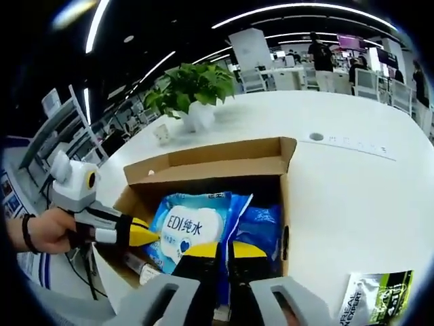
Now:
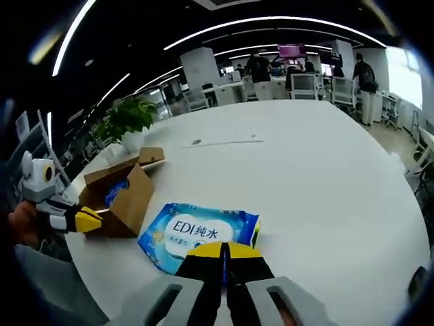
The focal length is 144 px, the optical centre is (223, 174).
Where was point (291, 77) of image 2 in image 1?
[355, 72]
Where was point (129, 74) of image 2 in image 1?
[174, 52]
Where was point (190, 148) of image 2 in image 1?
[313, 144]
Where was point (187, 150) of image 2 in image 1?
[310, 146]
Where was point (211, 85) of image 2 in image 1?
[264, 67]
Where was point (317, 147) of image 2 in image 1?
out of view
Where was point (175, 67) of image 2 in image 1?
[225, 47]
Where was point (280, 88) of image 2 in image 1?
[341, 81]
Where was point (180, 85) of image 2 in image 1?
[228, 65]
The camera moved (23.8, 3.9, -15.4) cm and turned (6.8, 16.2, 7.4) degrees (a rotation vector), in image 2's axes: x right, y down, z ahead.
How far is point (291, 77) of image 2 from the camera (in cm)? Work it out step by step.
In image 1: (355, 72)
Lens distortion: too large to triangulate
Estimated depth ~ 178.7 cm
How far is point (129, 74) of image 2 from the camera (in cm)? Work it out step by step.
In image 1: (174, 52)
Lens distortion: too large to triangulate
Estimated depth ~ 345.8 cm
